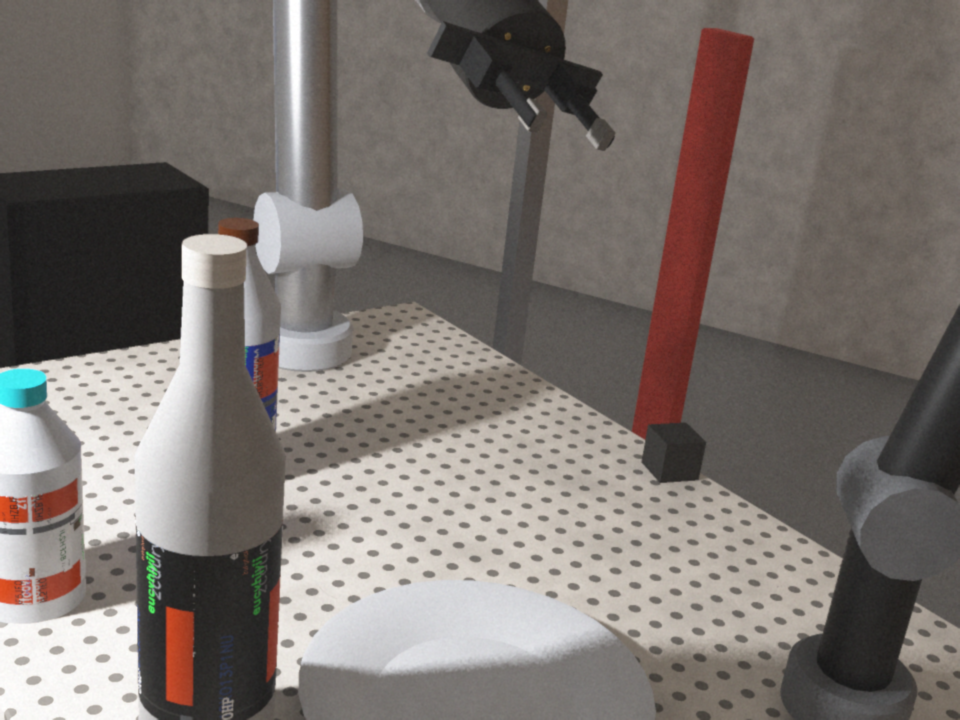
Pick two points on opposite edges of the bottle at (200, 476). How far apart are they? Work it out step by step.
Actual size ≈ 7.4 cm
Edges: (135, 476), (284, 476)
Size in pixels = 284 - 135 = 149 px
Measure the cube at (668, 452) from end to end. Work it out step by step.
Actual size ≈ 5.3 cm
Edges: (643, 452), (703, 452)
Size in pixels = 703 - 643 = 60 px
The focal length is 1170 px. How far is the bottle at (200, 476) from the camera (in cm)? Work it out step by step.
Depth = focal length · actual size / size in pixels = 1170 · 7.4 / 149 = 58.1 cm
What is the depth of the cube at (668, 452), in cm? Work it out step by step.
Depth = focal length · actual size / size in pixels = 1170 · 5.3 / 60 = 103.3 cm
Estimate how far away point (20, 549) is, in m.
0.735
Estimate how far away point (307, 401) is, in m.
1.099
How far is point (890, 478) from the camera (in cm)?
67.8
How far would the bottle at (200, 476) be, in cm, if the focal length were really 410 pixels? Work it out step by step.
Depth = focal length · actual size / size in pixels = 410 · 7.4 / 149 = 20.4 cm
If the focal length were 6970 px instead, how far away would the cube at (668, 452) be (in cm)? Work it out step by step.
Depth = focal length · actual size / size in pixels = 6970 · 5.3 / 60 = 615.7 cm
